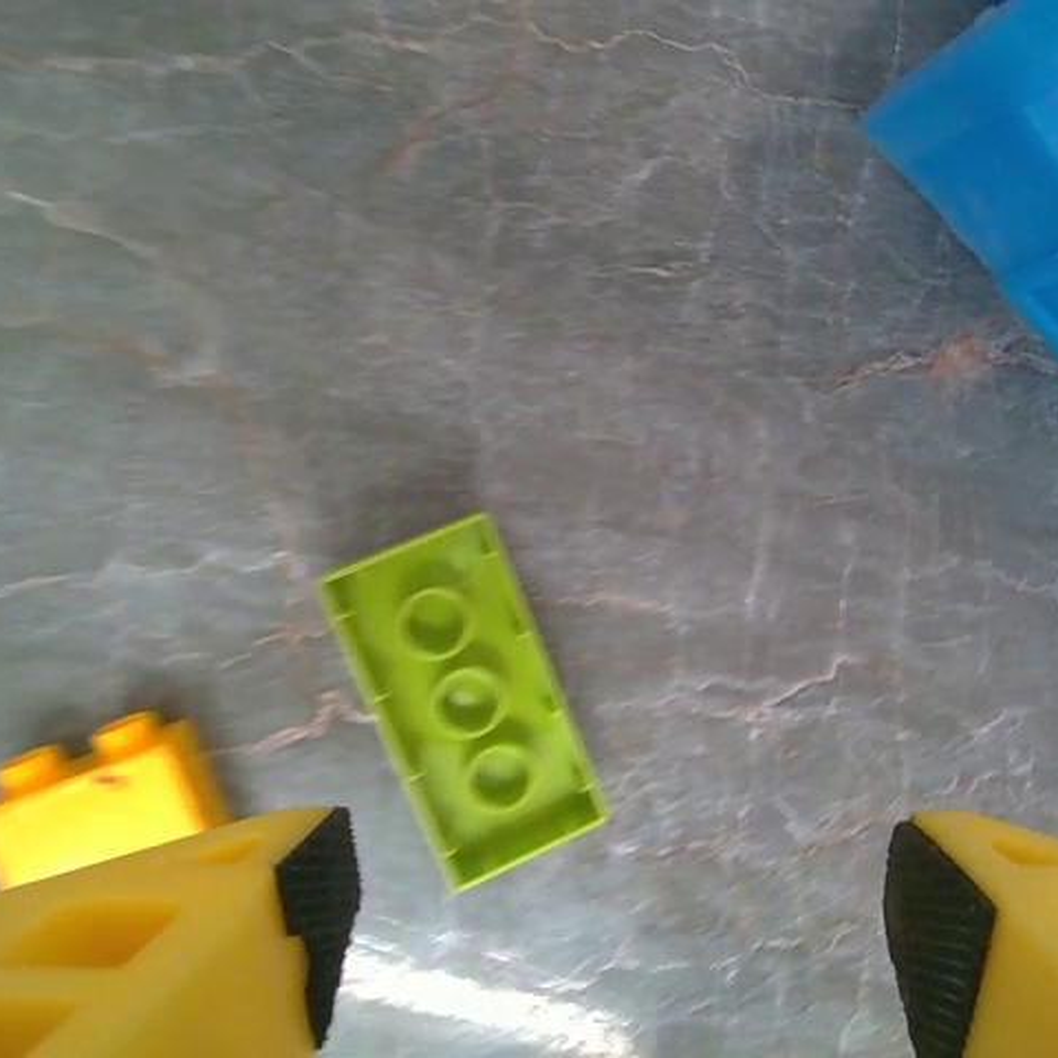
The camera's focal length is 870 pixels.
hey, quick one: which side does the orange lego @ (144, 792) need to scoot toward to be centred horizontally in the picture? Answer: right
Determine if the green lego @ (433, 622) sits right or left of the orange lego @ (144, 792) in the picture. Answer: right
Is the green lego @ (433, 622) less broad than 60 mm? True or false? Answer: true
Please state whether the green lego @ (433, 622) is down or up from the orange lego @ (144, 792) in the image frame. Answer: up
